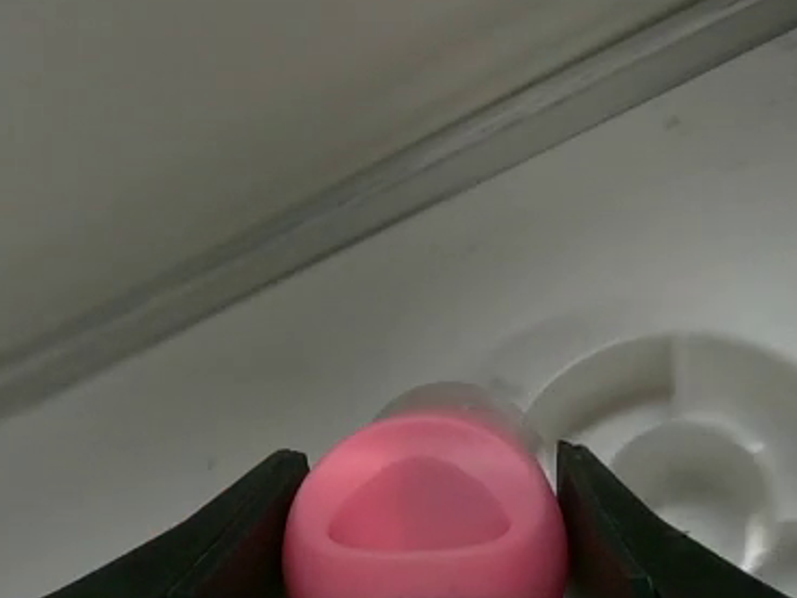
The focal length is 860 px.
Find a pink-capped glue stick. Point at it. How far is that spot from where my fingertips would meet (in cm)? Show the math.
Where the fingertips would meet: pixel (433, 466), depth ≈ 14.9 cm
Pink-capped glue stick: pixel (423, 553), depth ≈ 11.5 cm
Forward = object depth − fingertip depth = 11.5 − 14.9 = -3.4 cm
Right of the fingertips ≈ 0.0 cm
Down from the fingertips ≈ 0.7 cm
Total distance = √(forward² + right² + down²) = √((-3.4)² + 0.0² + 0.7²) = 3.5 cm
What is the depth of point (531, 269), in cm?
46.4
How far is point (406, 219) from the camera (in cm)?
49.2
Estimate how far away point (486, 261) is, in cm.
47.2
